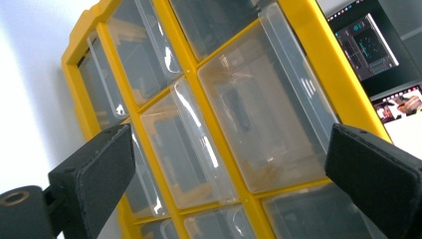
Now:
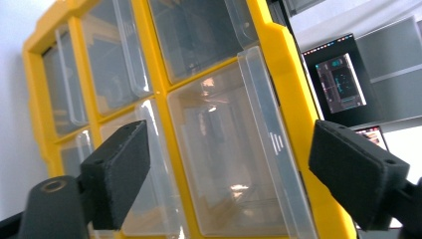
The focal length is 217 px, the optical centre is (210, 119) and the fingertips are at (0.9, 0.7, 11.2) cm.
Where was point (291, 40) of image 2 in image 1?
out of view
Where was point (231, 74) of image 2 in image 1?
[250, 43]
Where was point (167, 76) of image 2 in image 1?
[194, 54]
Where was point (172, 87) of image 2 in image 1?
[200, 63]
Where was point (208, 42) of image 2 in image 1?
[222, 21]
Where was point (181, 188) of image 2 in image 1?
[225, 156]
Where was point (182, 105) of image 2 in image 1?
[212, 79]
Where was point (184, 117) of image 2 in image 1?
[215, 91]
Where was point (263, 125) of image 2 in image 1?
[293, 73]
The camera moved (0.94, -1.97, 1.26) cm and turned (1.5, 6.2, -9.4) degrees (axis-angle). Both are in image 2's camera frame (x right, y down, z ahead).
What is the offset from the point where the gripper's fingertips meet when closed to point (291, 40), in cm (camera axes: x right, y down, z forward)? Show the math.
Same point in image 1: out of view, so can't triangulate
Depth by eye ≈ 12.8 cm
Right of the camera = (x - centre x) * depth / focal length = (291 - 210) * 12.8 / 217 = 4.8 cm
Down from the camera = (y - centre y) * depth / focal length = (40 - 119) * 12.8 / 217 = -4.7 cm
From the fingertips = (right, down, depth) - fingertips = (4.8, -4.7, 12.8) - (0.9, 0.7, 11.2) = (3.9, -5.4, 1.6) cm
Would the fingertips close on that exact spot? no
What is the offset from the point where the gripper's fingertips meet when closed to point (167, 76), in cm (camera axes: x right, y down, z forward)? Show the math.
Same point in image 1: (194, 54)
Lens distortion: small
With the camera's turn undone = (194, 54) rotated by (-1.5, -6.2, 9.4) degrees = (181, 56)
Shift in y = 56 - 76 = -20 px
Pixels from centre = 56 - 119 = -63 px
Depth = (focal length * move down - pixels from centre * move ahead) / shift = (217 * (-1.97) - (-63) * 1.26) / (-20) = (-427.49 - (-79.38)) / (-20) = -348.11 / (-20) = 17.4 cm
Right of the camera = (x - centre x) * depth / focal length = (167 - 210) * 17.4 / 217 = -3.4 cm
Down from the camera = (y - centre y) * depth / focal length = (76 - 119) * 17.4 / 217 = -3.4 cm
From the fingertips = (right, down, depth) - fingertips = (-3.4, -3.4, 17.4) - (0.9, 0.7, 11.2) = (-4.3, -4.1, 6.2) cm
Would the fingertips close on that exact spot? no
